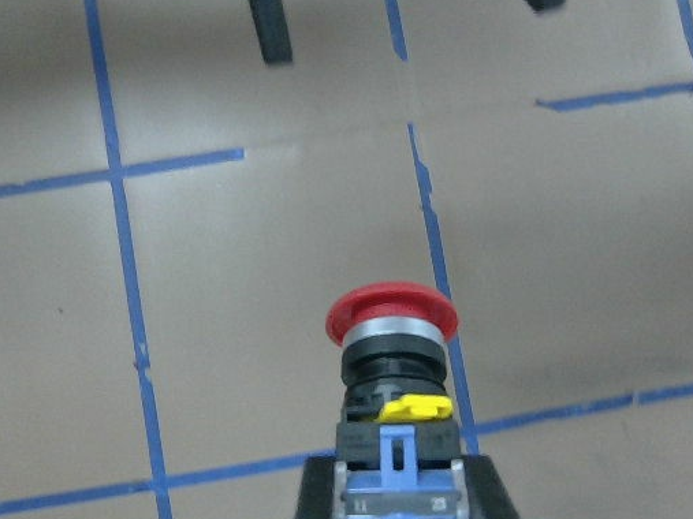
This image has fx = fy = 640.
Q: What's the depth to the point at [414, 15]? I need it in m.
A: 0.521
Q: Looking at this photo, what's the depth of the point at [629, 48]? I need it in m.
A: 0.520
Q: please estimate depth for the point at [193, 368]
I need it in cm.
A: 49.2
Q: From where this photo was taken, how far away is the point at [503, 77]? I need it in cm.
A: 51.7
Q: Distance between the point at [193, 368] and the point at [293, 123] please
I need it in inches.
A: 8.2
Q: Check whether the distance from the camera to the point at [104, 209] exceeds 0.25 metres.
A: Yes.
